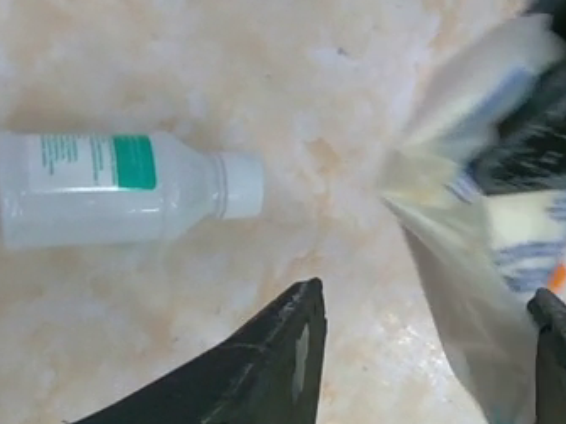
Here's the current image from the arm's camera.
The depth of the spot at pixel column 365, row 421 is 0.350 metres.
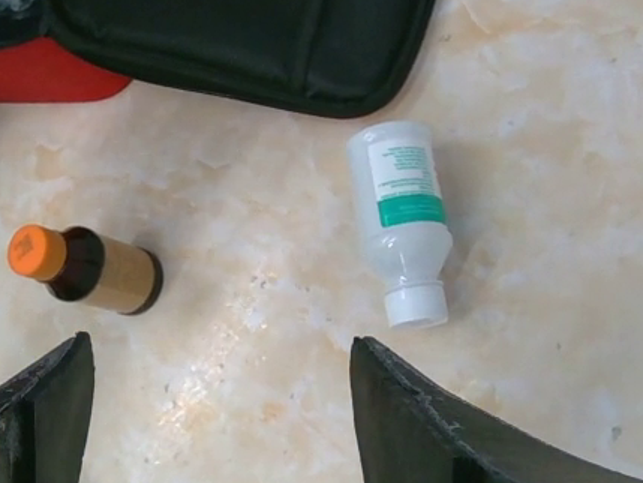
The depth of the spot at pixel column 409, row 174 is 0.323 metres.
